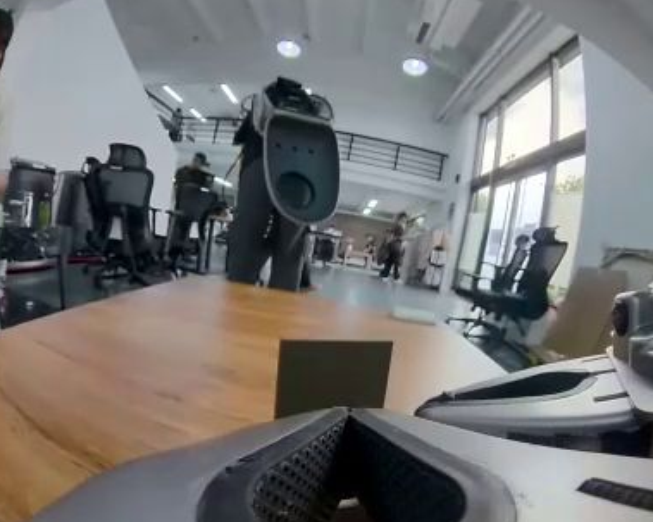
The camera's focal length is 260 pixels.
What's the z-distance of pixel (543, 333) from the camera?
Pixel (543, 333) sits 1.97 m from the camera.

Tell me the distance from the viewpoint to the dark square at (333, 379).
Relative to the camera, the dark square at (333, 379) sits at a depth of 0.16 m.

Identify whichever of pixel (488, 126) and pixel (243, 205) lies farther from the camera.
Comparing how far pixel (488, 126) and pixel (243, 205) are from the camera, the farther is pixel (488, 126).

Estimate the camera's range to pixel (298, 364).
The z-distance from the camera to pixel (298, 364) is 0.16 m.

